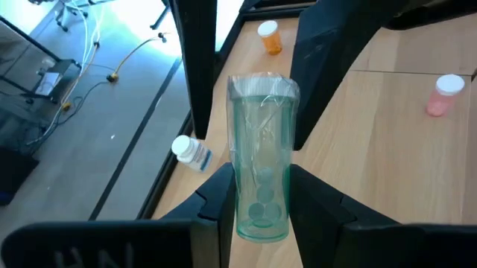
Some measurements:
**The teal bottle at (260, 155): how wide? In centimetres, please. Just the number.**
2.5

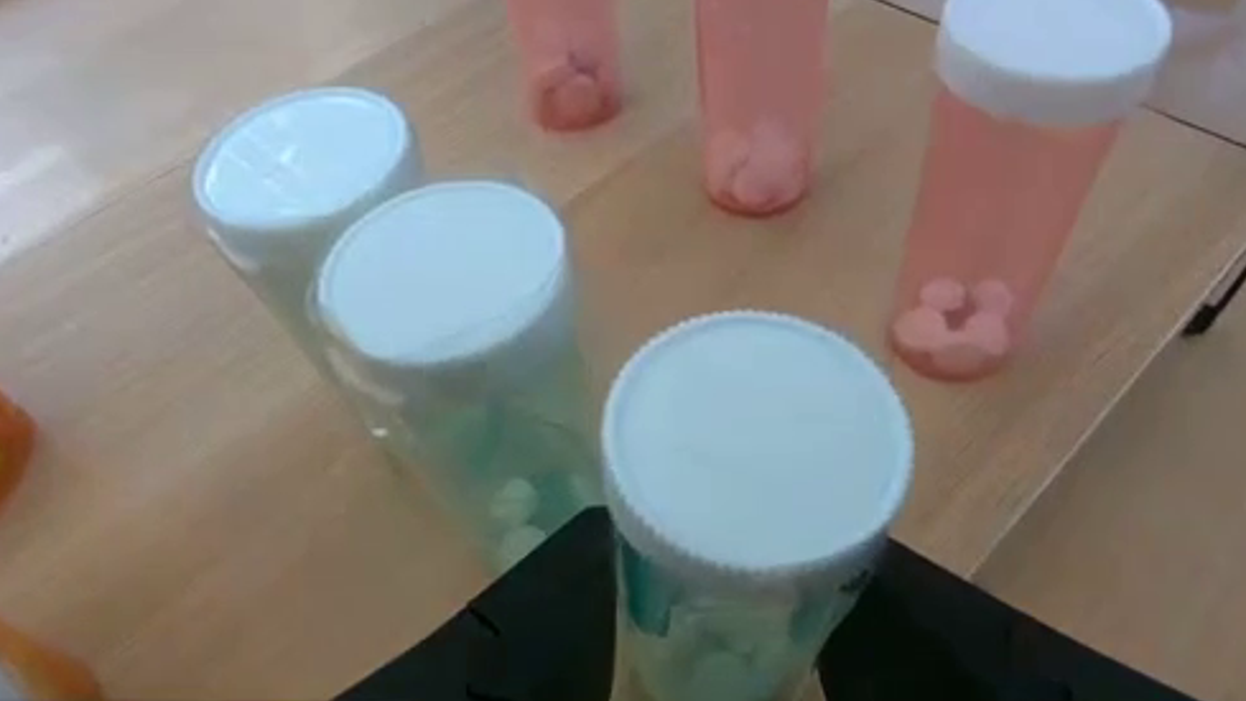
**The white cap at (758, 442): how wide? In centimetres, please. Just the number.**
2.6

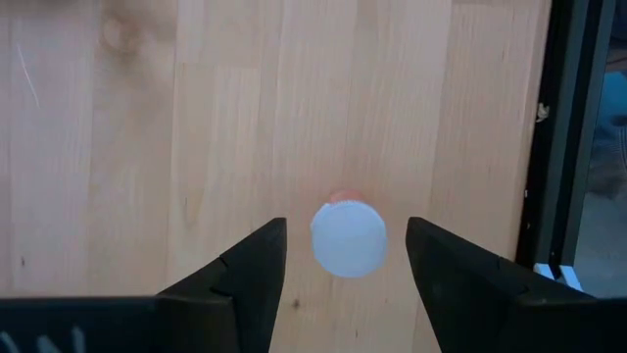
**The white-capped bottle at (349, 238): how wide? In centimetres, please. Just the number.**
2.6

